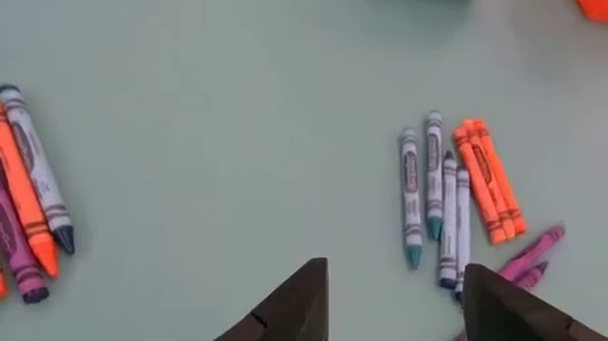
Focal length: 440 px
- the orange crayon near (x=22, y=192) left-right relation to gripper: left
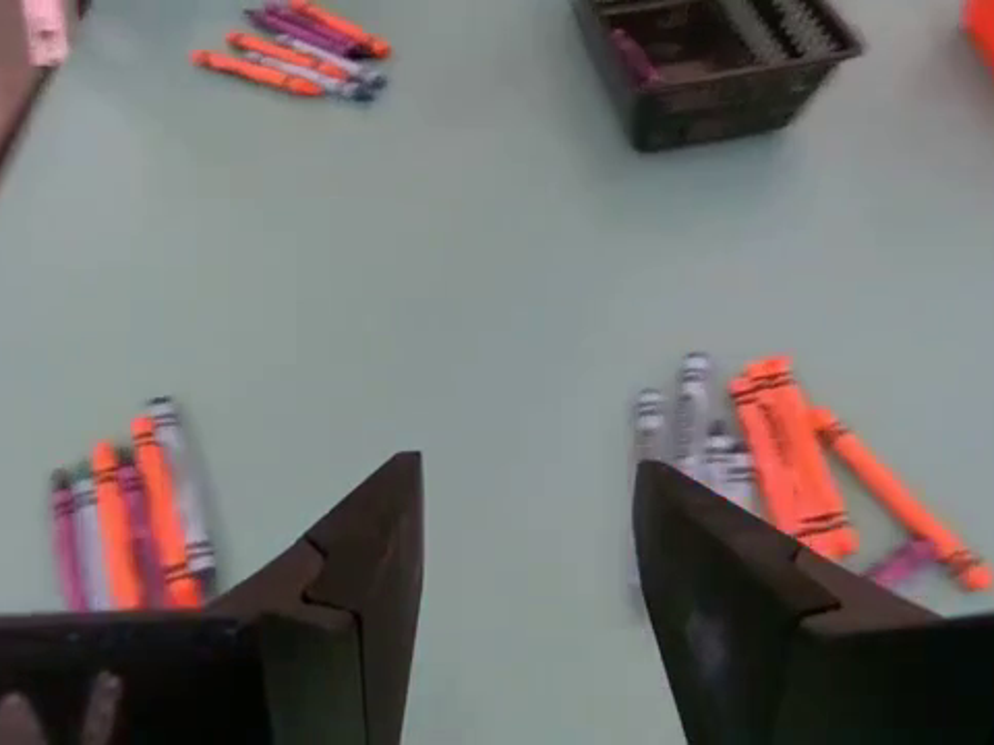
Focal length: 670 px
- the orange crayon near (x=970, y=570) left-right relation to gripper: right
